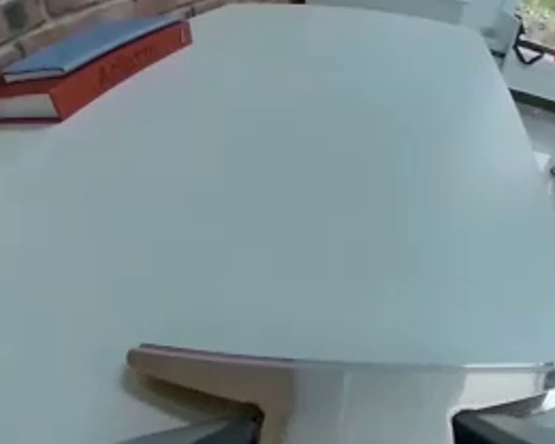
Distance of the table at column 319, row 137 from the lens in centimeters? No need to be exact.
24
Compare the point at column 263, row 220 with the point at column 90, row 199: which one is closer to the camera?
point at column 263, row 220
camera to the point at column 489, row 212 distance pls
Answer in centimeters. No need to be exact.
17
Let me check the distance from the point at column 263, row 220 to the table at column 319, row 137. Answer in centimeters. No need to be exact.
10
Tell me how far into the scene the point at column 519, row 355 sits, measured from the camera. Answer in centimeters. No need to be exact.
11
